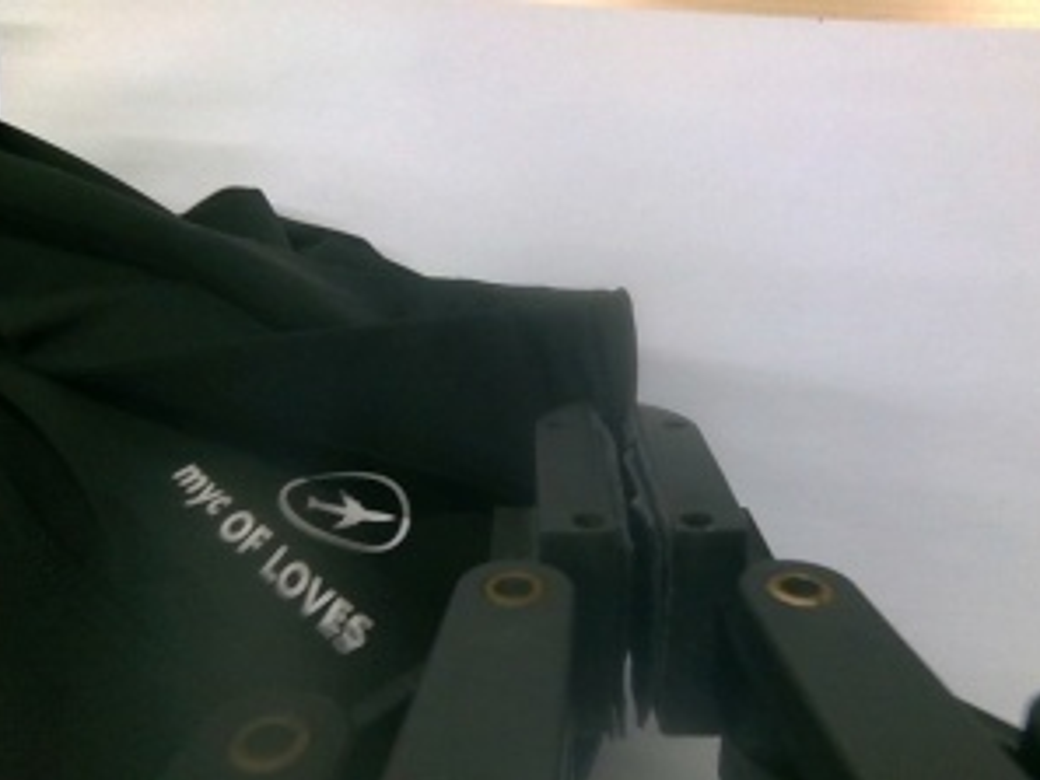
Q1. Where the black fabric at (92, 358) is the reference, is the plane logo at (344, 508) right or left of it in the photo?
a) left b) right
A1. b) right

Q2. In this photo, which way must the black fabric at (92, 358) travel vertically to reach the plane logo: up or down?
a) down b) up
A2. a) down

